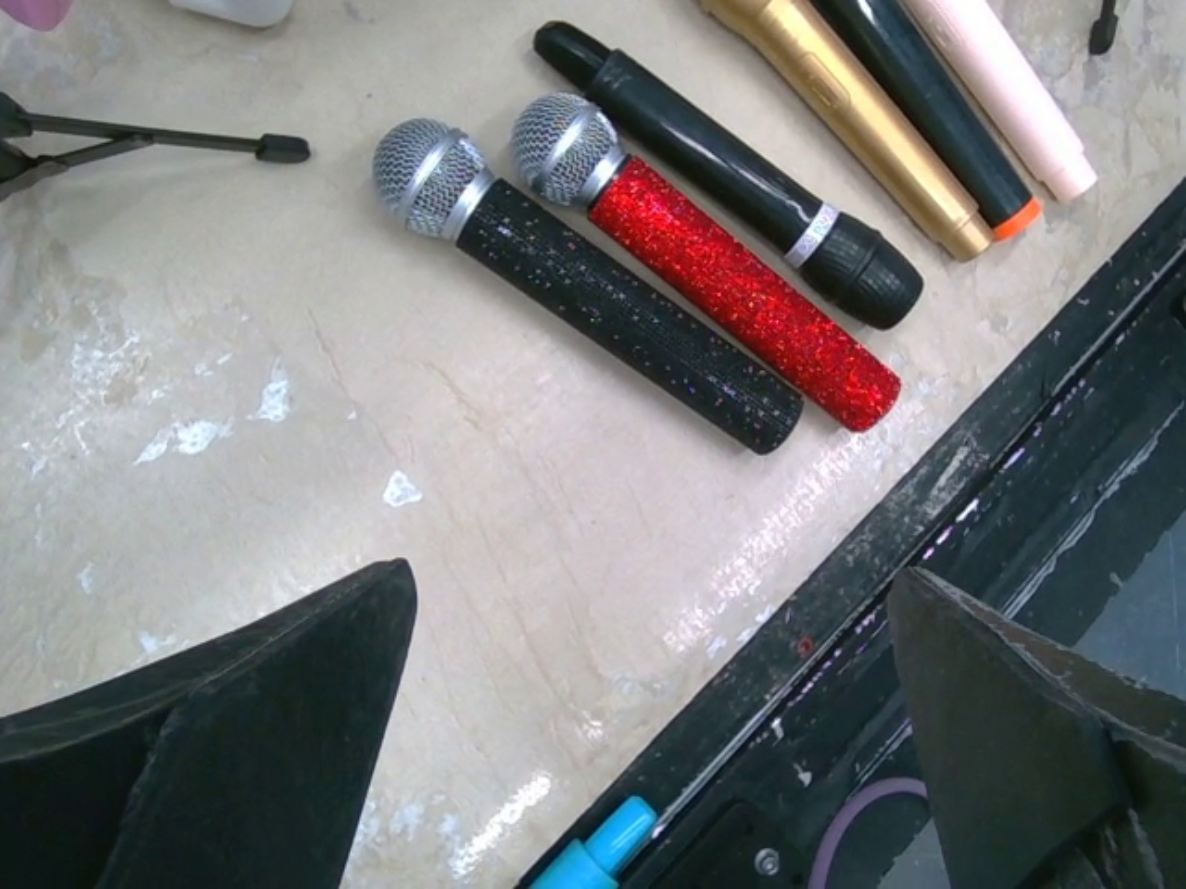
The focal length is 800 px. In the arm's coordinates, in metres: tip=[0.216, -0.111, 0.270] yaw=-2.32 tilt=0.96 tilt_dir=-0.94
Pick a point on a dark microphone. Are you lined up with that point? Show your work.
Dark microphone: at (447, 199)
Going straight down, the gripper lands at: (535, 542)
Error right in the image ~ -0.045 m
Error up in the image ~ 0.152 m
Image right, in the arm's axes = (cos(yaw), sin(yaw)) = (cos(-2.32), sin(-2.32)) = (-0.681, -0.732)
Image up, in the arm's axes = (-sin(yaw), cos(yaw)) = (0.732, -0.681)
Move = error right * image right + error up * image up = -0.045 * (-0.681, -0.732) + 0.152 * (0.732, -0.681) = (0.142, -0.071) m
Goal = tip + move = (0.216, -0.111) + (0.142, -0.071) = (0.358, -0.182) m
Distance to move = sqrt(0.142**2 + (-0.071)**2) = 0.159 m
Lined up (within 0.02 m)? 0.159 >= 0.02, so no
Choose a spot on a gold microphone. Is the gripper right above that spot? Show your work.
Gold microphone: at (927, 204)
Going straight down, the gripper lands at: (535, 542)
Error right in the image ~ 0.211 m
Error up in the image ~ 0.189 m
Image right, in the arm's axes = (cos(yaw), sin(yaw)) = (cos(-2.32), sin(-2.32)) = (-0.681, -0.732)
Image up, in the arm's axes = (-sin(yaw), cos(yaw)) = (0.732, -0.681)
Move = error right * image right + error up * image up = 0.211 * (-0.681, -0.732) + 0.189 * (0.732, -0.681) = (-0.005, -0.283) m
Goal = tip + move = (0.216, -0.111) + (-0.005, -0.283) = (0.211, -0.394) m
Distance to move = sqrt((-0.005)**2 + (-0.283)**2) = 0.283 m
Lined up (within 0.02 m)? 0.283 >= 0.02, so no
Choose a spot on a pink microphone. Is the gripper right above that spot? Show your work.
Pink microphone: at (971, 37)
Going straight down, the gripper lands at: (535, 542)
Error right in the image ~ 0.233 m
Error up in the image ~ 0.284 m
Image right, in the arm's axes = (cos(yaw), sin(yaw)) = (cos(-2.32), sin(-2.32)) = (-0.681, -0.732)
Image up, in the arm's axes = (-sin(yaw), cos(yaw)) = (0.732, -0.681)
Move = error right * image right + error up * image up = 0.233 * (-0.681, -0.732) + 0.284 * (0.732, -0.681) = (0.049, -0.364) m
Goal = tip + move = (0.216, -0.111) + (0.049, -0.364) = (0.265, -0.475) m
Distance to move = sqrt(0.049**2 + (-0.364)**2) = 0.367 m
Lined up (within 0.02 m)? 0.367 >= 0.02, so no
